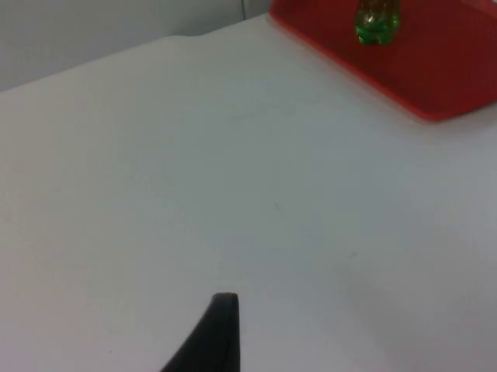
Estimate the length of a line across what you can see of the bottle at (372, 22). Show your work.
True size ≈ 6.1 cm
Edge pixels: (354, 22), (399, 22)
Size in pixels = 399 − 354 = 45 px
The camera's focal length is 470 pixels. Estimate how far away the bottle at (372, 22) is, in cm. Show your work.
Distance from the camera = focal length × true size ÷ size in pixels = 470 × 6.1 ÷ 45 = 63.7 cm
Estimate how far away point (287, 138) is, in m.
0.571
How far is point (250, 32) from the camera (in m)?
0.733
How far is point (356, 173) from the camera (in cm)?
52.5
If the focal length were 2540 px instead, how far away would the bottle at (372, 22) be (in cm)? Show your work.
Distance from the camera = focal length × true size ÷ size in pixels = 2540 × 6.1 ÷ 45 = 344.3 cm
